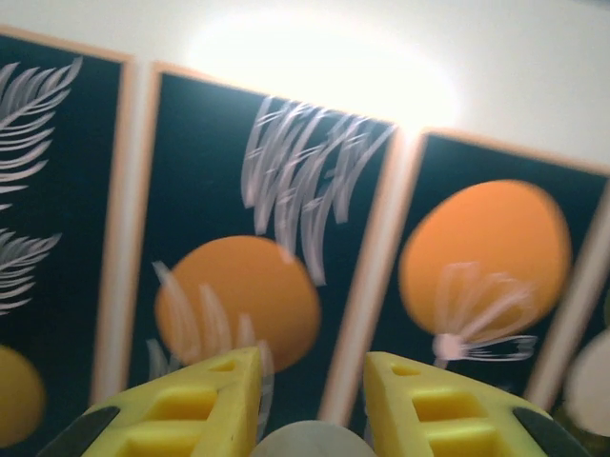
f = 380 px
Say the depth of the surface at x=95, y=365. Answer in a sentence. The depth is 544 millimetres.
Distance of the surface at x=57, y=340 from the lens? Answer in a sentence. It's about 529 millimetres away.
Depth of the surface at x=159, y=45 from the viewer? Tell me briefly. Depth: 448 millimetres.
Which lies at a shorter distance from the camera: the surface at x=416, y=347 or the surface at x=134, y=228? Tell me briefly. Closer: the surface at x=134, y=228
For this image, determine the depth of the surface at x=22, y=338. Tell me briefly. Close to 523 millimetres.
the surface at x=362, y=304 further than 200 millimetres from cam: yes
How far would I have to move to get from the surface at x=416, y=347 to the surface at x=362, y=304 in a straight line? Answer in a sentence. My estimate is 120 millimetres.
